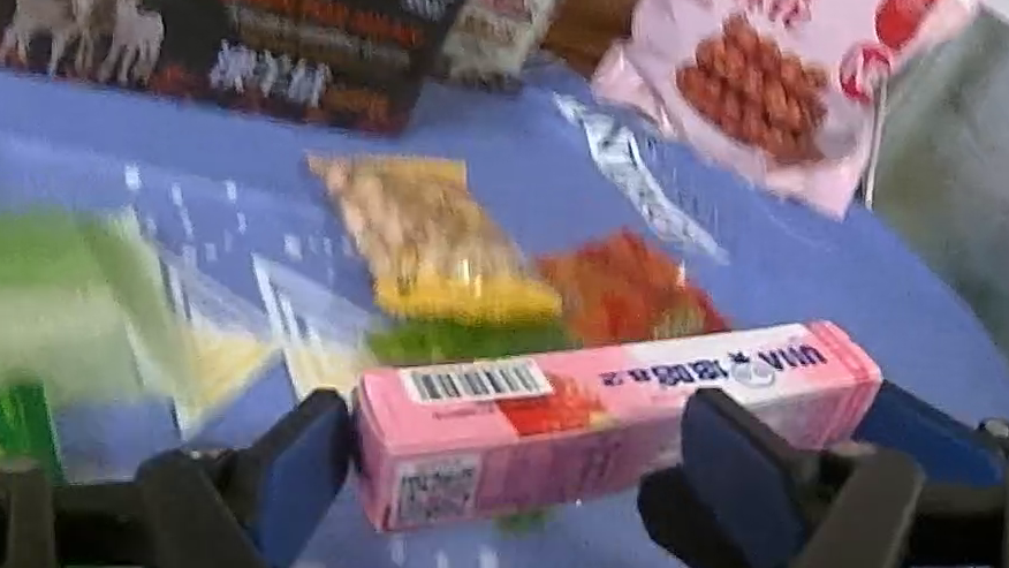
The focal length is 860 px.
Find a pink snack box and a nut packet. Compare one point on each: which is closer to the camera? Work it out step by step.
Pink snack box: at (615, 414), depth ≈ 15.2 cm
Nut packet: at (431, 235), depth ≈ 28.2 cm
Depths: 15.2 < 28.2
Answer: pink snack box
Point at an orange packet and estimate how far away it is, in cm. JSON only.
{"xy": [627, 293], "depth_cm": 34.5}
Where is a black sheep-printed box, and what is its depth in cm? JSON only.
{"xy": [200, 5], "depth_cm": 29.4}
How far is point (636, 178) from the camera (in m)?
0.503
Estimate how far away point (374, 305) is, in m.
0.268
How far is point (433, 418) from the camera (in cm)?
14.0
